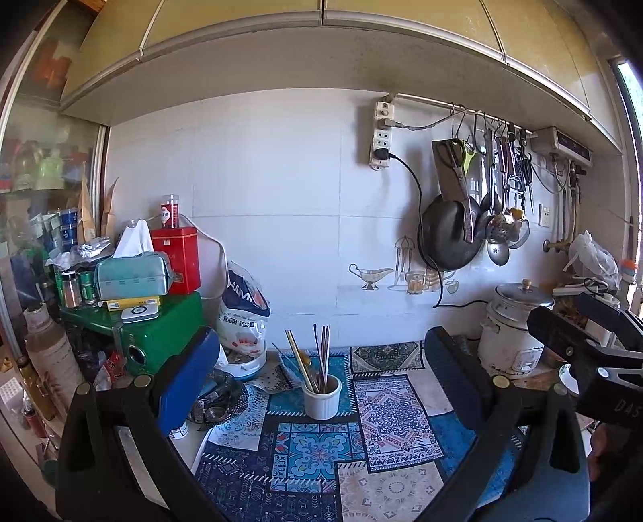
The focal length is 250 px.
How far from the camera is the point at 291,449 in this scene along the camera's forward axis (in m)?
0.404

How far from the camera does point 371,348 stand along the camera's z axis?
2.413ft

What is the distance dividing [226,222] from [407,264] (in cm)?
54.0

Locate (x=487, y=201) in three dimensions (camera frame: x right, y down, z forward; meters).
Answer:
(0.478, -0.166, 0.587)

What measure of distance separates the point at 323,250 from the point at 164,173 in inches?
21.99

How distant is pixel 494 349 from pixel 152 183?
1.190m

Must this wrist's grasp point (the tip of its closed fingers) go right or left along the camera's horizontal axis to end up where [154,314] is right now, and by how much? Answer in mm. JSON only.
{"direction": "left", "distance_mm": 370}

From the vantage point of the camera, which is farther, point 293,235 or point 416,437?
point 293,235

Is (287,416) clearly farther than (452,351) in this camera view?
Yes

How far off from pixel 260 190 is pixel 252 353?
17.53 inches

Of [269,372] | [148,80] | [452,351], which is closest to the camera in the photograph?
[452,351]

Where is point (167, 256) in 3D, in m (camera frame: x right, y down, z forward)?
(-0.423, -0.006, 0.581)

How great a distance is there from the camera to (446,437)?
1.313ft

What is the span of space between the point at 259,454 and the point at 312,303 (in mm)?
446

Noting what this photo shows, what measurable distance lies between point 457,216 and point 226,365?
0.711m

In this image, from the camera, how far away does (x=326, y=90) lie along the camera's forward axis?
1.938 ft

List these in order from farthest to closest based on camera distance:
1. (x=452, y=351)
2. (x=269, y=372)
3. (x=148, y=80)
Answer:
1. (x=269, y=372)
2. (x=148, y=80)
3. (x=452, y=351)

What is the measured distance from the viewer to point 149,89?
0.432 meters

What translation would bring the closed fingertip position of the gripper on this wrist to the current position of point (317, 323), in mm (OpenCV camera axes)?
(-14, 161, 599)

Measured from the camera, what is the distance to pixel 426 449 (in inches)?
14.96

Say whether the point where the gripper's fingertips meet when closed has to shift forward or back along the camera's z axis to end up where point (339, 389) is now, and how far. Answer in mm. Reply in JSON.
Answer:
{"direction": "forward", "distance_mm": 372}

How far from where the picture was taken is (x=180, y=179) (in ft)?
2.091

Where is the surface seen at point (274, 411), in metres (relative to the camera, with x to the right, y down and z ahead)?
(-0.118, 0.378, 0.517)

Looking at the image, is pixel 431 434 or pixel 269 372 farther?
pixel 269 372

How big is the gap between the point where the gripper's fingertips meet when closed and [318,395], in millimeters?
437

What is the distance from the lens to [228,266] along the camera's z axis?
0.669 metres

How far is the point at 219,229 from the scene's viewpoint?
0.670 m
